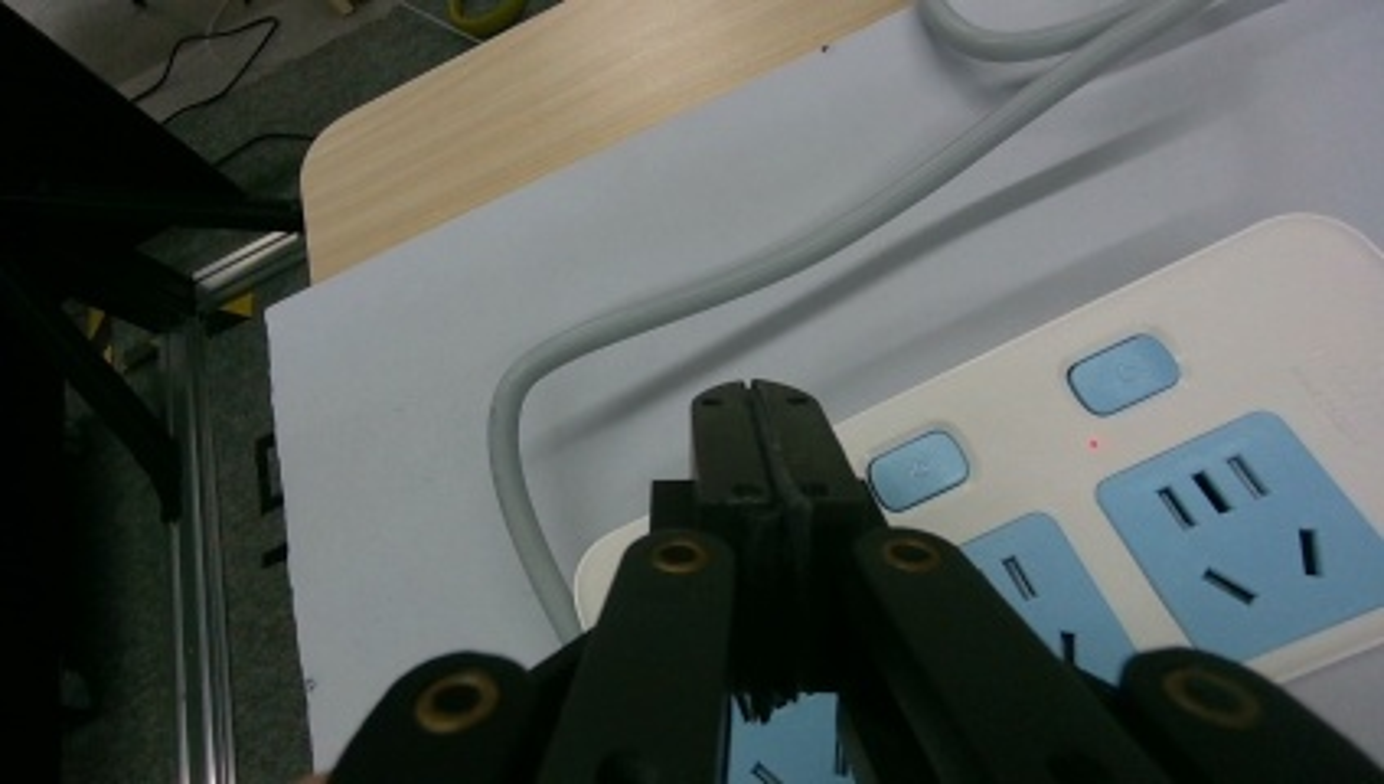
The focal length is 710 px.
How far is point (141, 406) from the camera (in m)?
1.046
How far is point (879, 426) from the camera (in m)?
0.141
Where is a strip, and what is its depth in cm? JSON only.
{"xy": [1290, 295], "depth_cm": 12.9}
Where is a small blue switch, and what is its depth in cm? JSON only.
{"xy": [918, 472], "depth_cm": 13.6}
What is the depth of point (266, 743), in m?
0.899
